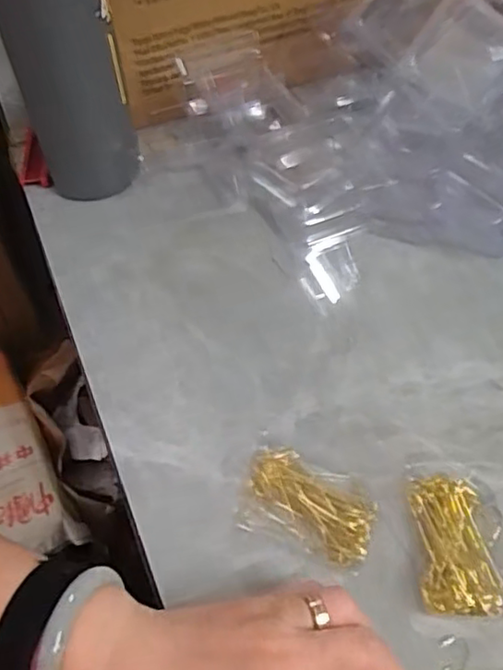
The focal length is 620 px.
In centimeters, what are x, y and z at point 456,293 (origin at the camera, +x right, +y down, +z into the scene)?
(14.7, -3.1, 45.5)

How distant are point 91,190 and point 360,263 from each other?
0.828 ft

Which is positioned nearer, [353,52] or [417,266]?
[417,266]

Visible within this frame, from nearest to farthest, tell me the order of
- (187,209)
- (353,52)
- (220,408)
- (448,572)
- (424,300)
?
(448,572) → (220,408) → (424,300) → (187,209) → (353,52)

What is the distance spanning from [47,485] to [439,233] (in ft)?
1.555

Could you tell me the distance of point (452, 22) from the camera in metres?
0.485

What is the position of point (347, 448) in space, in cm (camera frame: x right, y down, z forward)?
(5.8, 6.8, 39.2)

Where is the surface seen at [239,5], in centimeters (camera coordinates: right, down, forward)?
(-1.0, -29.8, 52.9)

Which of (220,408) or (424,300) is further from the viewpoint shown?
(424,300)

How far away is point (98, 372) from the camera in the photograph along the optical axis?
16.91 inches

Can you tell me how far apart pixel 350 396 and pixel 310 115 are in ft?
0.895

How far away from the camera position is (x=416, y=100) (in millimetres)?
544

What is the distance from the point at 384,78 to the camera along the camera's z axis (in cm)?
57.8

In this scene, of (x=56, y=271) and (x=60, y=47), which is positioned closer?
(x=60, y=47)

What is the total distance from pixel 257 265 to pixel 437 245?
0.138 metres

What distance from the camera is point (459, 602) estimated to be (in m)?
0.328

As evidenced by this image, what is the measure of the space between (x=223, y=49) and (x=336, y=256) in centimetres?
24.1

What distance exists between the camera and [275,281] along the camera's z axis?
1.543 ft

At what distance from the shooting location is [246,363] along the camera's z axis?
1.416ft

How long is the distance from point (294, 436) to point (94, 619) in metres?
0.157

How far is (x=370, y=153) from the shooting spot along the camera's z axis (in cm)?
52.1

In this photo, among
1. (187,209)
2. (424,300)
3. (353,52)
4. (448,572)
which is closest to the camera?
(448,572)

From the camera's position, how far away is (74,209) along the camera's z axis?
527mm
